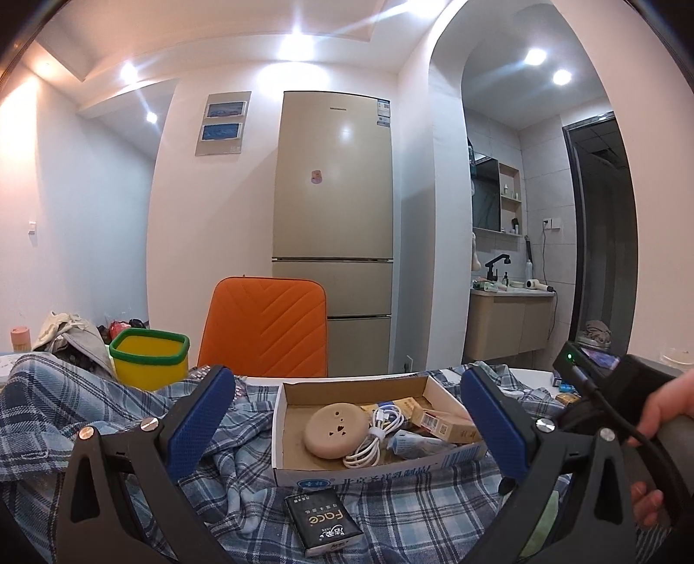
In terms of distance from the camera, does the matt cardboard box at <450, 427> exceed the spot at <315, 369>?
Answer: no
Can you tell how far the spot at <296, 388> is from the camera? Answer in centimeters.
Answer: The spot at <296, 388> sits 37.9 cm from the camera.
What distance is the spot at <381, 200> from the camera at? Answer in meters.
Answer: The depth of the spot at <381, 200> is 1.128 m.
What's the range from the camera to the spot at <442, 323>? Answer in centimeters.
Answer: Measured from the camera, the spot at <442, 323> is 133.0 cm away.
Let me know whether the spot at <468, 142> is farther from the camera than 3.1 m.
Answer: no
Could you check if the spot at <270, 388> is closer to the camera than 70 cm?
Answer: yes
